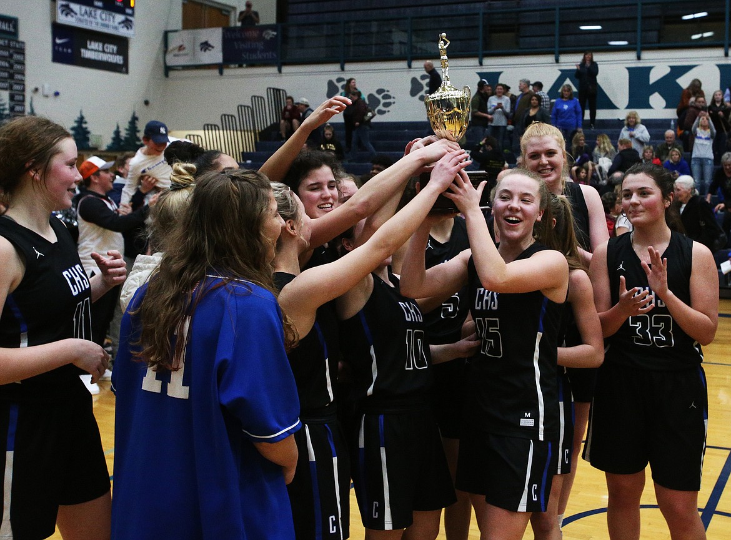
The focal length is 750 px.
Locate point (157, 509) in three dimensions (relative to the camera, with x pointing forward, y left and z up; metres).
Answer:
(1.86, 0.51, -0.59)

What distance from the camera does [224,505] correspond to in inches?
70.6

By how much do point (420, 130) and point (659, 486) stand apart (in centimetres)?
1458

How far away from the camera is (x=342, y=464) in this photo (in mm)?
2439

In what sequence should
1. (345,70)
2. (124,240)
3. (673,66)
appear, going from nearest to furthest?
1. (124,240)
2. (673,66)
3. (345,70)

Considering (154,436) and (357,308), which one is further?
(357,308)

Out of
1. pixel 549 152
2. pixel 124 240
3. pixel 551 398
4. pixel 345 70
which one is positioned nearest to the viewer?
pixel 551 398

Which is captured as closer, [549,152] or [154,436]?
[154,436]

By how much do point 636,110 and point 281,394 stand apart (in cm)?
1549

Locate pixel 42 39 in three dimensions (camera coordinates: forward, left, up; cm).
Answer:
(1728, 740, 529)

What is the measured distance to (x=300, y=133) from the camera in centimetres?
299

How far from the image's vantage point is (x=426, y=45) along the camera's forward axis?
17984 mm

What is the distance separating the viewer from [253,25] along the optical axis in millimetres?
19328

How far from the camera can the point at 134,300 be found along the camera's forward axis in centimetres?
200

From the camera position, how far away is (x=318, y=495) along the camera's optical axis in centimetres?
236

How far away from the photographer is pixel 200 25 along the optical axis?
2131 centimetres

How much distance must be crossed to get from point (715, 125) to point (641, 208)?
1138 centimetres

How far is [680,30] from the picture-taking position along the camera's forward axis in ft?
52.5

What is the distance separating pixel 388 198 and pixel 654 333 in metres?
1.22

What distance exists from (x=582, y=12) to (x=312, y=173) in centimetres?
1558

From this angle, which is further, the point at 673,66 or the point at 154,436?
the point at 673,66

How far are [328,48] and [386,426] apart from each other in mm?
17238

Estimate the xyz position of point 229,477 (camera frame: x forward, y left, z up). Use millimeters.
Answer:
(1792, 323, -494)
